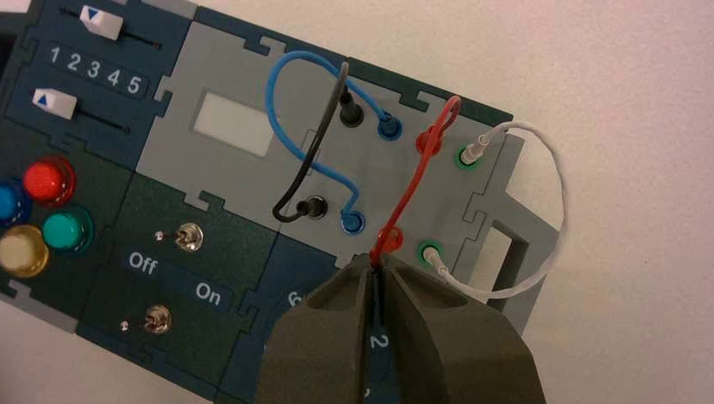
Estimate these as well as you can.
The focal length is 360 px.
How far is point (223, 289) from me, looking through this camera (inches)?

Approximately 8.4 inches

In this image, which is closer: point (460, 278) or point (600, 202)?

Point (460, 278)

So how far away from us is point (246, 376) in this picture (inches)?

Approximately 8.2 inches

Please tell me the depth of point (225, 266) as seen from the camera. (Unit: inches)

Approximately 8.4 inches

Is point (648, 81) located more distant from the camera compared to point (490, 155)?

Yes

